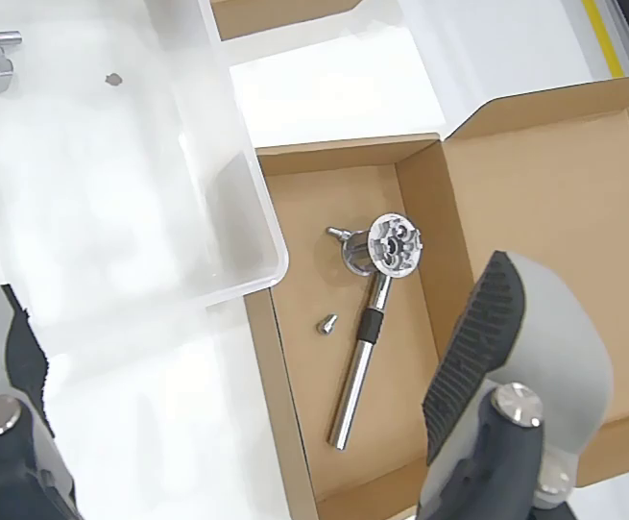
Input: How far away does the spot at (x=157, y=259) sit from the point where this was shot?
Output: ~15.0 inches.
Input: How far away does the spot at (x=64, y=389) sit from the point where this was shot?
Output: ~13.4 inches.
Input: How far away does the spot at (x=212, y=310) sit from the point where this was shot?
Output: ~15.8 inches.
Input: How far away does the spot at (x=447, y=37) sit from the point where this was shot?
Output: ~48.9 inches.
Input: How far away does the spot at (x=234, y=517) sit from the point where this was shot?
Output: ~15.7 inches.
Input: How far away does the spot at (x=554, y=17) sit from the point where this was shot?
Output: ~56.4 inches.
